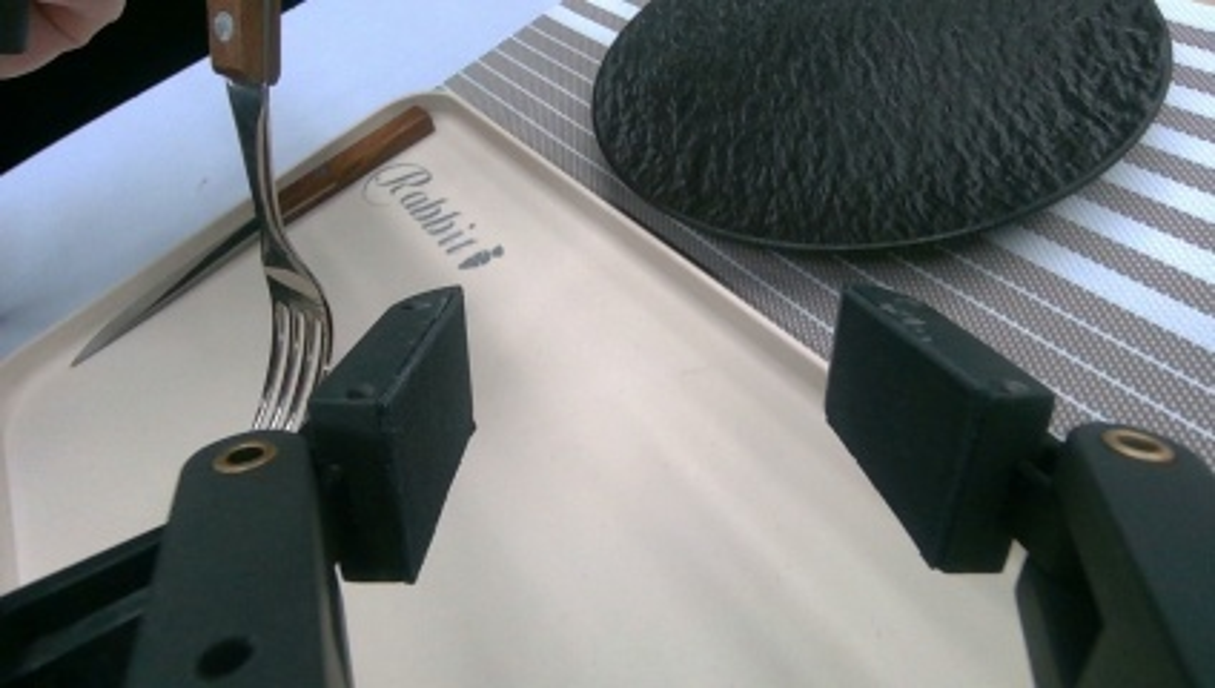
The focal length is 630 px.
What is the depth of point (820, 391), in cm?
18.9
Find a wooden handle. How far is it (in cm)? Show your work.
Pixel: (239, 58)
Edges: (210, 43), (279, 43)
Apparent size = 279 − 210 = 69 px
Actual size ≈ 1.5 cm
Depth = focal length × actual size ÷ apparent size = 630 × 1.5 ÷ 69 = 13.7 cm
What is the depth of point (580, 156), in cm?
28.8
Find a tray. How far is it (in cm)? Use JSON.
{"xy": [671, 548], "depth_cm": 17.8}
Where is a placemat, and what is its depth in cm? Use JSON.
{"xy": [1078, 288], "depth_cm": 19.6}
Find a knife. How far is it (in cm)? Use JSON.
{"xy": [411, 124], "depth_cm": 31.5}
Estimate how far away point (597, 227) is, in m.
0.252
